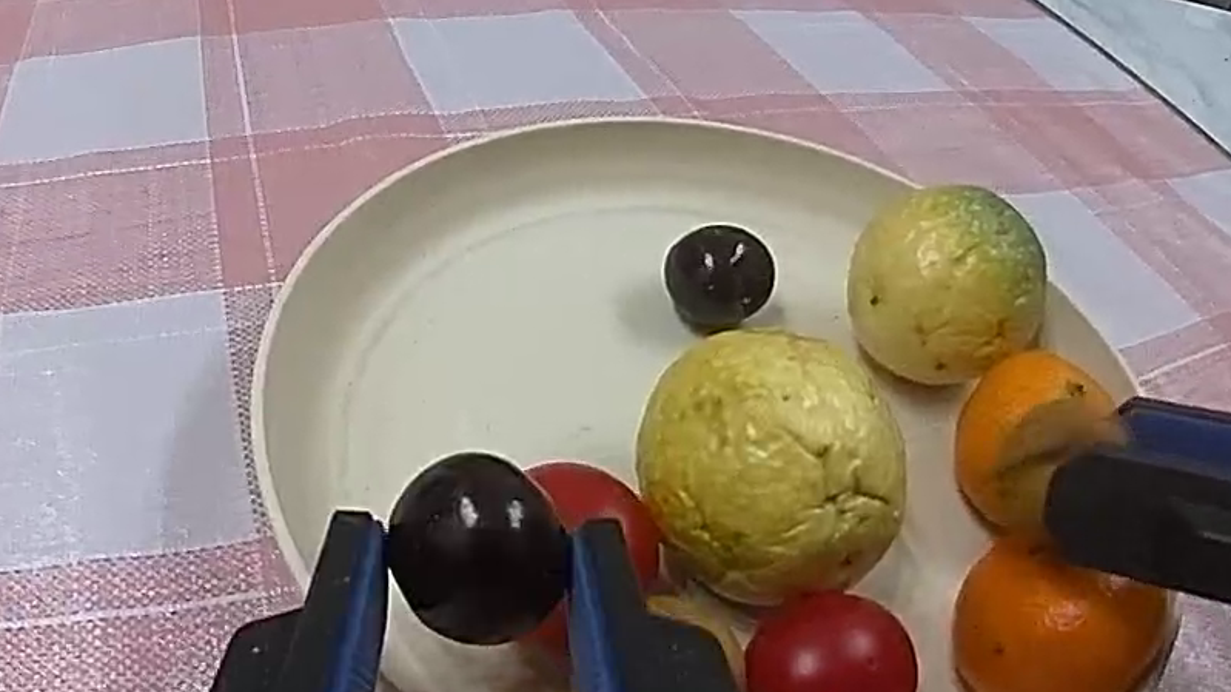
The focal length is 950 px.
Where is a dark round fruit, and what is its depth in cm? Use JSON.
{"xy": [481, 552], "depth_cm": 11.4}
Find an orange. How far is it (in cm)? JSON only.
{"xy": [1054, 641], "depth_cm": 12.8}
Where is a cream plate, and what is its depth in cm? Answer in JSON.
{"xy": [481, 301], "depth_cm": 22.3}
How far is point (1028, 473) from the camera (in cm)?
13.6
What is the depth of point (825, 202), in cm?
25.0
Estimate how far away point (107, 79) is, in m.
0.31
